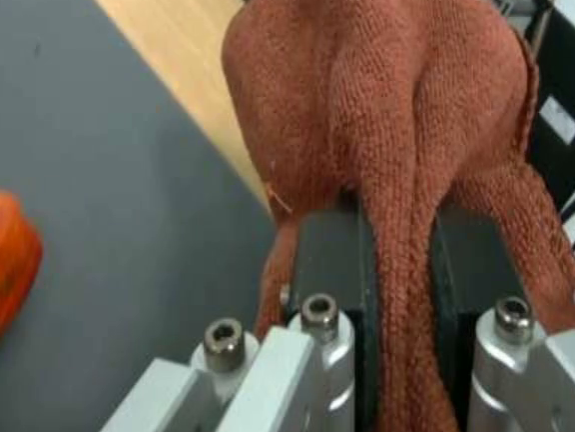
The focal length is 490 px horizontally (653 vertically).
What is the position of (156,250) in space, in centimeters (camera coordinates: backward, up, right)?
(-21.0, -1.0, -5.3)

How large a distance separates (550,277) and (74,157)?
0.187m

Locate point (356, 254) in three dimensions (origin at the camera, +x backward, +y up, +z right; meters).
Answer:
(-0.105, -0.006, 0.015)

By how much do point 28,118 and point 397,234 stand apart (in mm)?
175

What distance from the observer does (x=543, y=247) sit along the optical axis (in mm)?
132

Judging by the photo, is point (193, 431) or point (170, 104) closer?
point (193, 431)

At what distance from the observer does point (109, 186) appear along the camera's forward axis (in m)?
0.218

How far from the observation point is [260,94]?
0.511 feet

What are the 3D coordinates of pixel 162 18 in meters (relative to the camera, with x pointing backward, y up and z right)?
(-0.331, 0.099, -0.082)

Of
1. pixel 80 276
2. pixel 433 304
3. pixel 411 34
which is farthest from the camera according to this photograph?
pixel 80 276

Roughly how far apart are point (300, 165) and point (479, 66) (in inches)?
2.23

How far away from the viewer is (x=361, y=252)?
10.5cm

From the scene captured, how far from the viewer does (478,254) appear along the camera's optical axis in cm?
10.2

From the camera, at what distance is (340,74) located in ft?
0.423

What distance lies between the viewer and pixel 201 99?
11.75 inches

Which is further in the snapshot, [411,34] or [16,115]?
[16,115]

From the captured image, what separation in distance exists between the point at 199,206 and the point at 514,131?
148mm

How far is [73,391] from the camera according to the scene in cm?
16.0

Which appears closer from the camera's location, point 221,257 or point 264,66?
point 264,66

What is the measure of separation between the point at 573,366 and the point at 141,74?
25.5cm

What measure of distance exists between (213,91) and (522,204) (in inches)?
8.51

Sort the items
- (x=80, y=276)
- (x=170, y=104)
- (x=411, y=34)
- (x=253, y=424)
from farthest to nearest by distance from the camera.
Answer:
(x=170, y=104) → (x=80, y=276) → (x=411, y=34) → (x=253, y=424)

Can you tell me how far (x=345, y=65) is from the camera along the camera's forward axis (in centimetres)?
12.9
